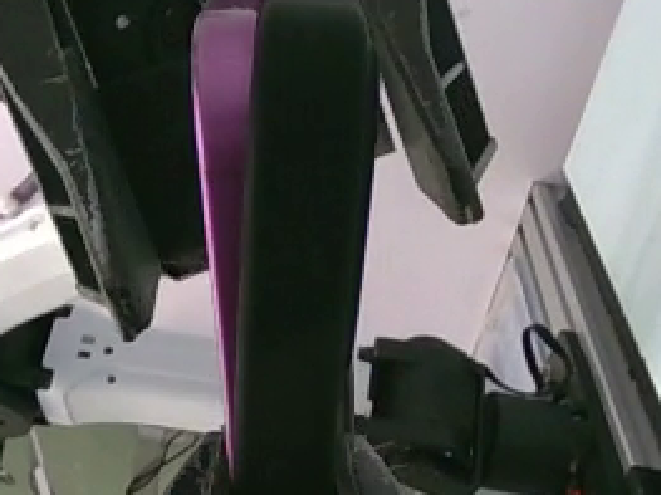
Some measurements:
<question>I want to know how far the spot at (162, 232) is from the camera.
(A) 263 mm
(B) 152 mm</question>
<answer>(A) 263 mm</answer>
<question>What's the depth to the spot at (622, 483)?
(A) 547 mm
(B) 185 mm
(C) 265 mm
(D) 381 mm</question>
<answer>(A) 547 mm</answer>
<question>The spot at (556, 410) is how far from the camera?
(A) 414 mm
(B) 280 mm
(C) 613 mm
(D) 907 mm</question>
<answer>(C) 613 mm</answer>
